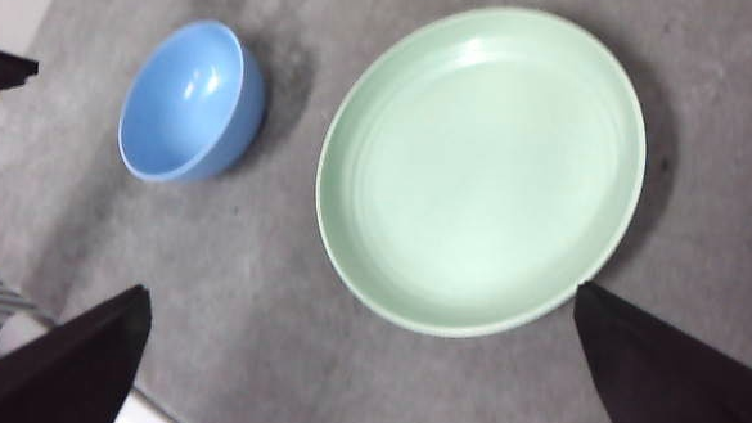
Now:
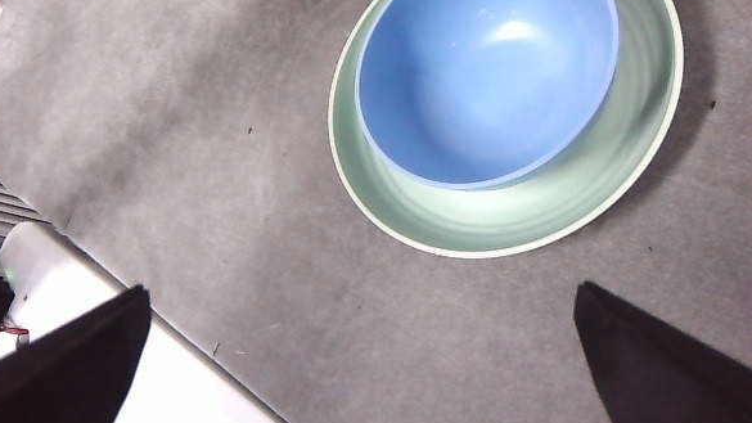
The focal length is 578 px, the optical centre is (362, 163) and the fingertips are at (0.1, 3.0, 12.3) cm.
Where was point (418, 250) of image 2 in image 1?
[404, 321]
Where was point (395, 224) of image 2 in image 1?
[380, 298]
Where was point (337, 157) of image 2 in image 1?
[320, 233]
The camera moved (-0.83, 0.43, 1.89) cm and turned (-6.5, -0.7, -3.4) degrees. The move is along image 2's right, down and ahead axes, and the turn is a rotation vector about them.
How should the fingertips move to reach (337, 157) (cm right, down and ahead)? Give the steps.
In image 1: (320, 233)
Lens distortion: small
With the camera's turn undone = (320, 233) rotated by (6.5, 0.7, 3.4) degrees = (325, 165)
Parallax in x = 325 - 337 = -12 px
Pixels from centre = 325 - 362 = -37 px
Depth = (focal length * move right - pixels from centre * move ahead) / parallax = (578 * (-0.83) - (-37) * 1.89) / (-12) = (-479.74 - (-69.93)) / (-12) = -409.81 / (-12) = 34.2 cm
Right of the camera = (x - centre x) * depth / focal length = (337 - 362) * 34.2 / 578 = -1.5 cm
Down from the camera = (y - centre y) * depth / focal length = (157 - 163) * 34.2 / 578 = -0.4 cm
From the fingertips = (right, down, depth) - fingertips = (-1.5, -0.4, 34.2) - (0.1, 3.0, 12.3) = (-1.6, -3.4, 21.9) cm
Between the fingers? no
